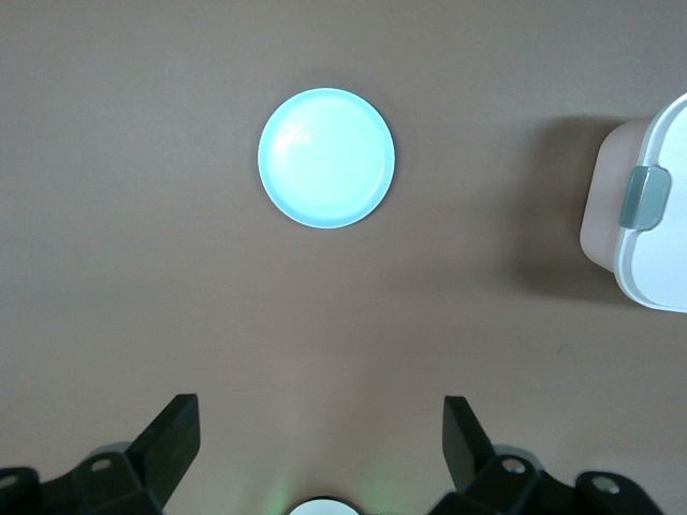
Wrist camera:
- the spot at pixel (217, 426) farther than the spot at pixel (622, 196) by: 21.4 centimeters
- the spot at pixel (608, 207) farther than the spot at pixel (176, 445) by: 37.1 centimeters
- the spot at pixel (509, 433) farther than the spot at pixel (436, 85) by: 12.1 centimeters
